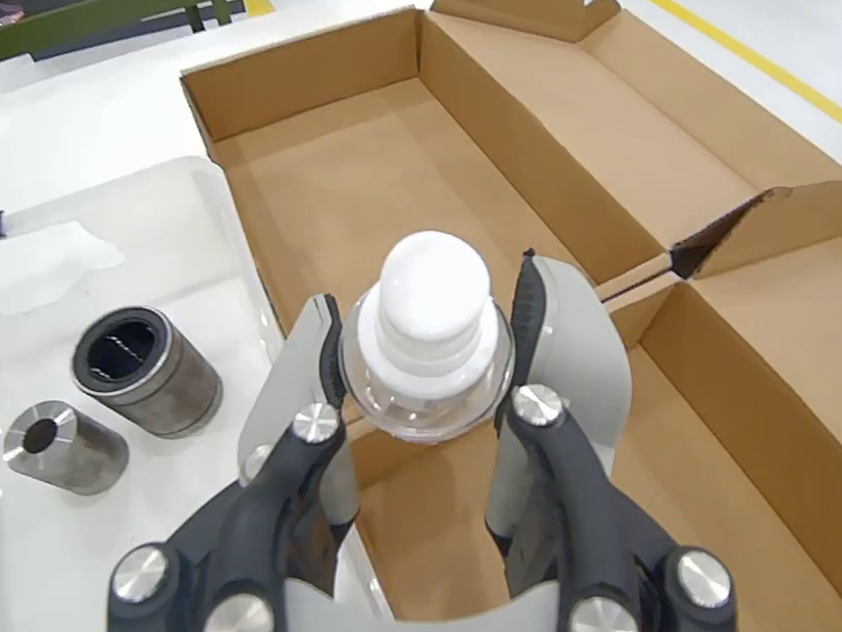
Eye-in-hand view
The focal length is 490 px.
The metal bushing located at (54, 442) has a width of 4 centimeters.
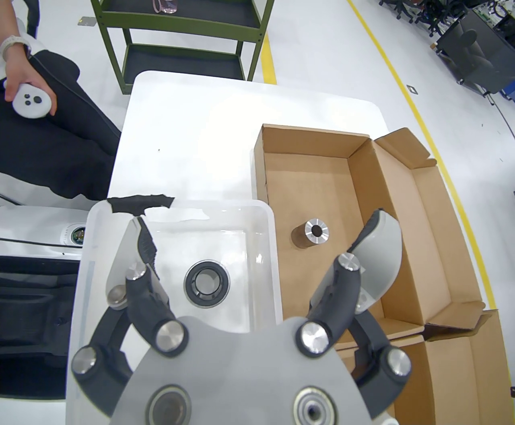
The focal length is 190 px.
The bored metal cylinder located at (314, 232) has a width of 3 centimeters.
